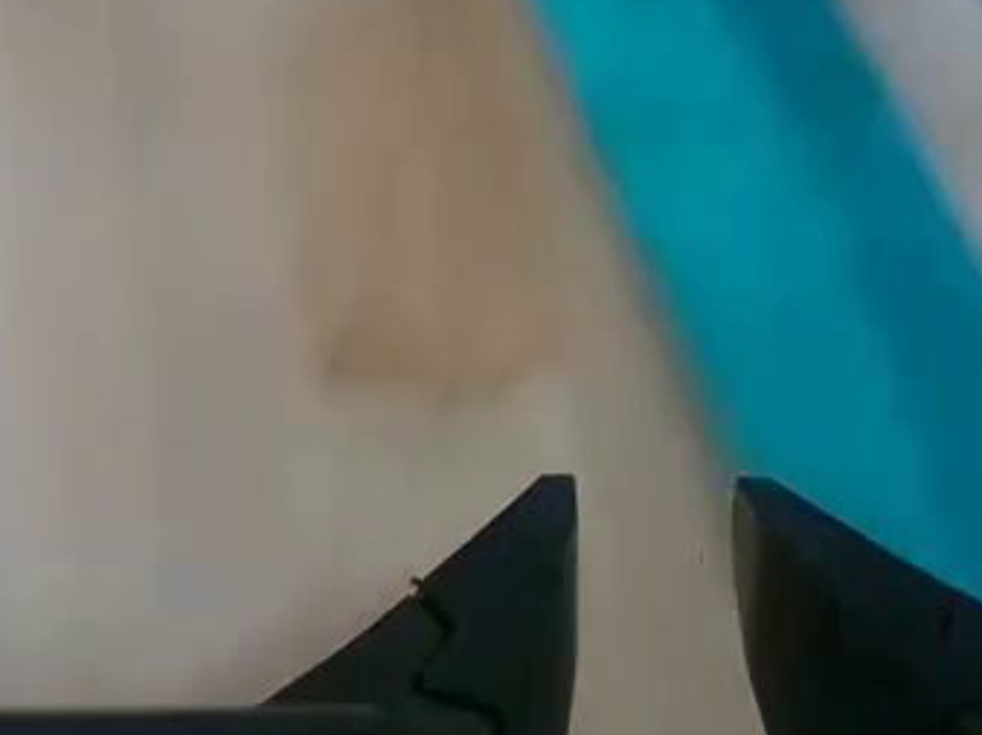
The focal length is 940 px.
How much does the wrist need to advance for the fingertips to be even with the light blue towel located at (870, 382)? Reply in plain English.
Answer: Ignoring sideways offset, the light blue towel is ahead of the fingertips along the gripper's pointing direction by 0.083m.
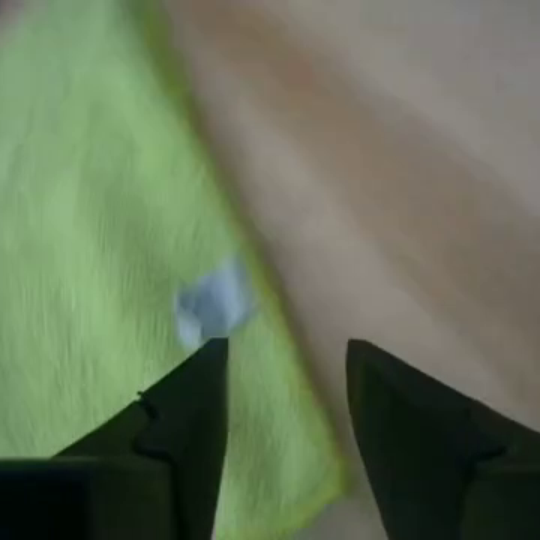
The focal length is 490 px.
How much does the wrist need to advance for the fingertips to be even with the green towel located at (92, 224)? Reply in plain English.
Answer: Ignoring sideways offset, the green towel is ahead of the fingertips along the gripper's pointing direction by 0.107m.
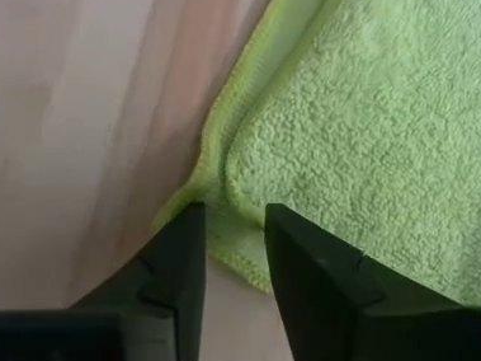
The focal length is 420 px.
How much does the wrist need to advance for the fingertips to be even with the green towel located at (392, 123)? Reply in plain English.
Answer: Ignoring sideways offset, the green towel is ahead of the fingertips along the gripper's pointing direction by 0.033m.
